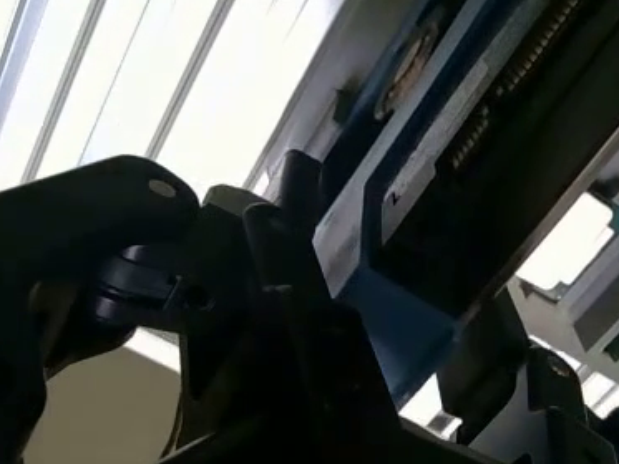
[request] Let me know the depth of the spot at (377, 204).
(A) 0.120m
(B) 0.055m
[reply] (A) 0.120m
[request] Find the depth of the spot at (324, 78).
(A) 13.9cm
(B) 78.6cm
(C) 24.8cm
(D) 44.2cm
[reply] (C) 24.8cm
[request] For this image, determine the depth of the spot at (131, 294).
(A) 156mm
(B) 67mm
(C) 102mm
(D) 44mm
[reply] (C) 102mm
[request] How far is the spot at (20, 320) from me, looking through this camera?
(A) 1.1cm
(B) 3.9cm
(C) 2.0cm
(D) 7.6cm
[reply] (D) 7.6cm
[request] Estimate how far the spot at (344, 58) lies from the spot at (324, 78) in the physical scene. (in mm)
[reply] 10mm.
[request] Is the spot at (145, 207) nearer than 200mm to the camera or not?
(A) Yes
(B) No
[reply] (A) Yes
